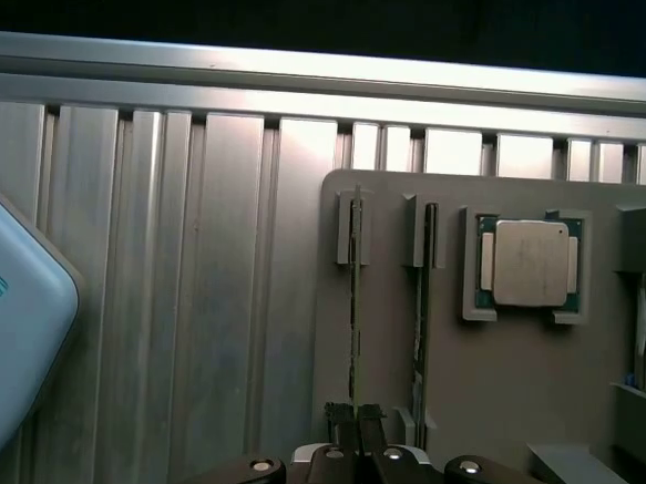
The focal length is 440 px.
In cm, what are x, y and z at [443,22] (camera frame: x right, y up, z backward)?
(30.5, 55.4, -109.5)

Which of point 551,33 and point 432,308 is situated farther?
point 551,33

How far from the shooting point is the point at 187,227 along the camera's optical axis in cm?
23.8

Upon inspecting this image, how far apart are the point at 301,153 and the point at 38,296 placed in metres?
0.142

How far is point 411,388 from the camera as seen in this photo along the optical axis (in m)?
0.225

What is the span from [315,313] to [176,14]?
1110 millimetres

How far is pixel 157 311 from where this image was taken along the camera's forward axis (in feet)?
0.774

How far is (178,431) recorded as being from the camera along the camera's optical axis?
233 mm

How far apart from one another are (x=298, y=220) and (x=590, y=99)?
17.5cm

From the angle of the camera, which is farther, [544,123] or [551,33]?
[551,33]

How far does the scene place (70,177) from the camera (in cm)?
23.8

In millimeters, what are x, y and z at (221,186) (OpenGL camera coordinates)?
(-55, 30, -238)

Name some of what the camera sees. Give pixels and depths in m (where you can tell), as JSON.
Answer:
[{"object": "grey fixture tray", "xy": [501, 399], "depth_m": 0.225}, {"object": "ram", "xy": [357, 299]}, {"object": "CPU", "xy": [529, 265], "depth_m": 0.213}]

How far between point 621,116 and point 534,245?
10.2cm

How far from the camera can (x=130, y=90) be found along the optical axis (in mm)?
239

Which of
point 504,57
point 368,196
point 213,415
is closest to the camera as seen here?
point 368,196

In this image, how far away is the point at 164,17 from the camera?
3.584 ft

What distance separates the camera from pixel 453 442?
22.4 centimetres
